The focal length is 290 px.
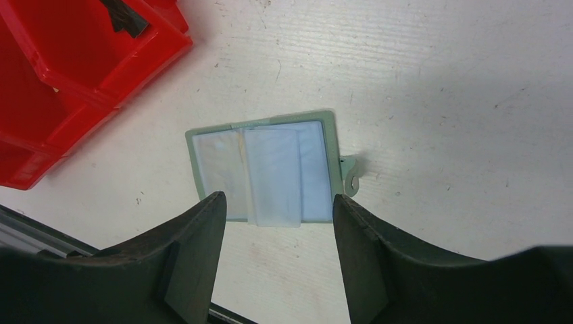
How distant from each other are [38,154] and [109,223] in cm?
12.5

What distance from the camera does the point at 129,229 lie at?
1.308 feet

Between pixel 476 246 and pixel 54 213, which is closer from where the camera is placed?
pixel 476 246

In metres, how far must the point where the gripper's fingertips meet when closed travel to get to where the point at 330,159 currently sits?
0.120

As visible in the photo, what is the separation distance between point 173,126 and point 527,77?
313 mm

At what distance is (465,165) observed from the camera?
22.4cm

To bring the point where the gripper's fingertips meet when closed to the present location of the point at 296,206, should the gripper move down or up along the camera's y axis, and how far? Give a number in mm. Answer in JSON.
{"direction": "down", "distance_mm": 25}

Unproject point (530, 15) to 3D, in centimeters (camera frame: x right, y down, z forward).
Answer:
(15.9, -9.4, 18.7)

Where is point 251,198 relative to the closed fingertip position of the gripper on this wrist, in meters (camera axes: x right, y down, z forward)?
(-0.031, 0.020, 0.154)

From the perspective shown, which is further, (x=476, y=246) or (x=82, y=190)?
(x=82, y=190)

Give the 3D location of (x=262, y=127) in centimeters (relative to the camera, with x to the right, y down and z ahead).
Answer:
(-2.0, -3.2, 27.6)

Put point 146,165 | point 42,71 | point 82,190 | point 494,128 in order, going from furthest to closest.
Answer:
point 82,190
point 146,165
point 42,71
point 494,128

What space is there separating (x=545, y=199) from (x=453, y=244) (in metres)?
0.072

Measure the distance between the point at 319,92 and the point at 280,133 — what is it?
50 mm

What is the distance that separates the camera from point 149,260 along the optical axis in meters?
0.064

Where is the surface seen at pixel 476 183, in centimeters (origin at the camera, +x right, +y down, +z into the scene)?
(14.8, 1.7, 22.4)

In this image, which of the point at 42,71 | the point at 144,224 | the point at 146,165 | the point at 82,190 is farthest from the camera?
the point at 82,190

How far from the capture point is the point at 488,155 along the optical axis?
21.6cm

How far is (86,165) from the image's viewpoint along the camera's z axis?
0.398m

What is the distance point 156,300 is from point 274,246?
253 mm

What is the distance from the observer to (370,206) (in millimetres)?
261

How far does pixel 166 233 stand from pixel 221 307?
0.327 metres

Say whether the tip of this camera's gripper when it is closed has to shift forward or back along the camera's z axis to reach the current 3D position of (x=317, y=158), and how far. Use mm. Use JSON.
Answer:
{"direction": "forward", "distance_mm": 112}

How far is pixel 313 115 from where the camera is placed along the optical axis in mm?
255

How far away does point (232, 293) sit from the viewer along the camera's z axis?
35.6 cm

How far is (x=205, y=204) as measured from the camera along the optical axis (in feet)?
0.396
